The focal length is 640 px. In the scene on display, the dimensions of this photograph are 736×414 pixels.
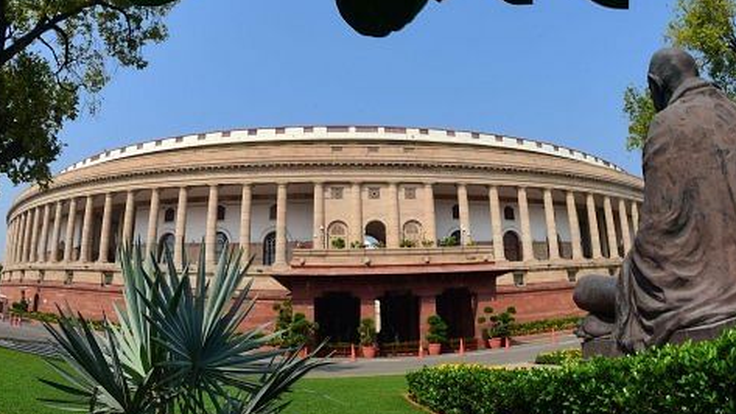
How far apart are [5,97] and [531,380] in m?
19.7

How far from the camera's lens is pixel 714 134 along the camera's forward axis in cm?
710

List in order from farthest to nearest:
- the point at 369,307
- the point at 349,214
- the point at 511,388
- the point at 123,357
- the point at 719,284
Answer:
the point at 349,214 > the point at 369,307 > the point at 511,388 > the point at 719,284 > the point at 123,357

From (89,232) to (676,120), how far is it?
45127 millimetres

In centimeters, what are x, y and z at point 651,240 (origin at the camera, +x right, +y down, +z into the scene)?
(325, 38, 730)

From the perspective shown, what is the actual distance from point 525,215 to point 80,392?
40.2 m

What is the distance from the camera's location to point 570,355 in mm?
15405

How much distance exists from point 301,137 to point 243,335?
3746 cm

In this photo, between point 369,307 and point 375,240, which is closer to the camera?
point 369,307

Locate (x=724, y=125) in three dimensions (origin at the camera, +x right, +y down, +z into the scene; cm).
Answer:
(408, -94, 721)

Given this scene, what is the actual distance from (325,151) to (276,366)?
3527 centimetres

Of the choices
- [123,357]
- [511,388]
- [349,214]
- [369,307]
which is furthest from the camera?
[349,214]

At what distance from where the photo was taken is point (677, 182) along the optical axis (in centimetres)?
717

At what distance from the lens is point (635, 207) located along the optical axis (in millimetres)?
51860

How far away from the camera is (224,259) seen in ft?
17.0

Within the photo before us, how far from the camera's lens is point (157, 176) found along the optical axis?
42.1 meters

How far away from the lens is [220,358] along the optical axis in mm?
4693

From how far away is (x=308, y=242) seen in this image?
137 feet

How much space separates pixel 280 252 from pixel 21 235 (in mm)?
32824

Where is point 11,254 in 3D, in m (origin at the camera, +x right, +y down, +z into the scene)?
(-35.06, 4.62, 63.65)

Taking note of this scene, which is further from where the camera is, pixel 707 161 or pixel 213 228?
pixel 213 228

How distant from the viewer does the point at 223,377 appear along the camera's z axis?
15.4 ft
